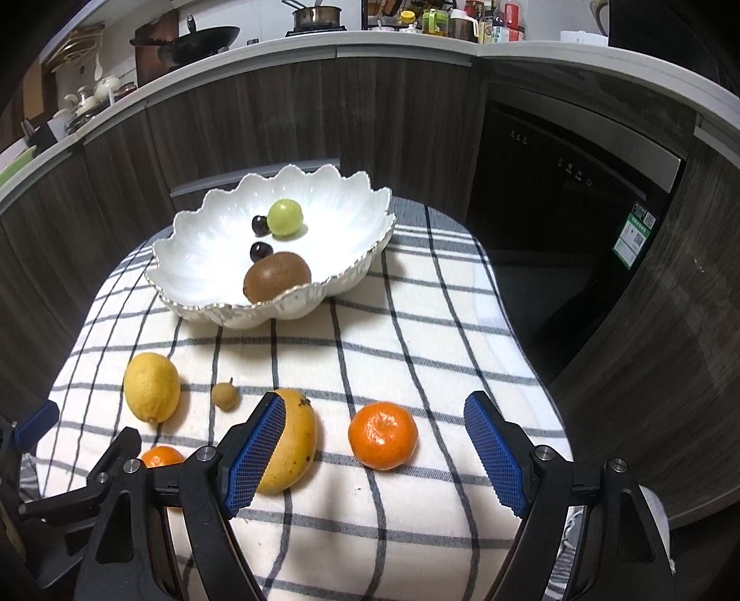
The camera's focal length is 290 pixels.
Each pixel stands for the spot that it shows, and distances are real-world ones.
Now find how far pixel (416, 527) is from pixel (397, 377).
Answer:
Roughly 4.8 inches.
In terms of distance from the camera, by what margin does pixel (238, 384) exceed pixel (152, 395)?
Answer:
Roughly 2.2 inches.
Guess how far pixel (216, 434) is from the lens.
Answer:
Roughly 7.5 inches.
